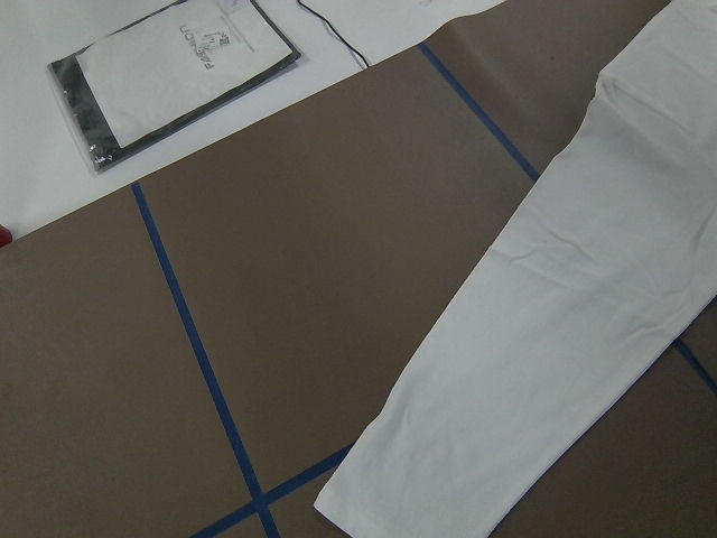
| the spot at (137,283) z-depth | 57 centimetres |
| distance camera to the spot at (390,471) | 46 centimetres |
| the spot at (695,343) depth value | 48 centimetres |
